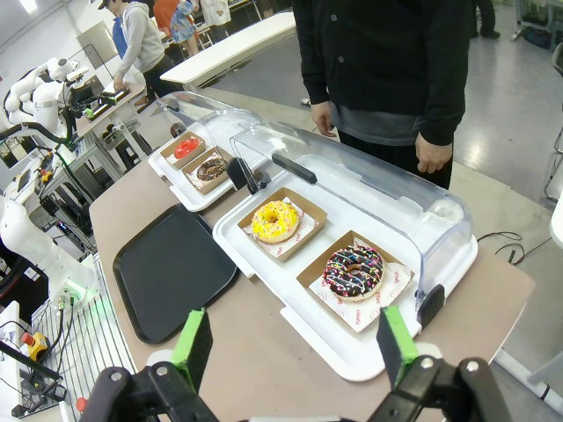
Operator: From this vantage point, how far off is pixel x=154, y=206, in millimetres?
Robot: 852
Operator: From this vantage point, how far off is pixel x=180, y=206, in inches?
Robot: 31.8
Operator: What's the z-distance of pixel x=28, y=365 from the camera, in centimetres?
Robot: 53.1
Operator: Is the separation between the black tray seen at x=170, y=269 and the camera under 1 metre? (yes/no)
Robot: Yes.
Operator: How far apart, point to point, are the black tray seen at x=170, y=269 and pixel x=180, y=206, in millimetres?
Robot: 201
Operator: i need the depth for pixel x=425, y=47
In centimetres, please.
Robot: 53.8
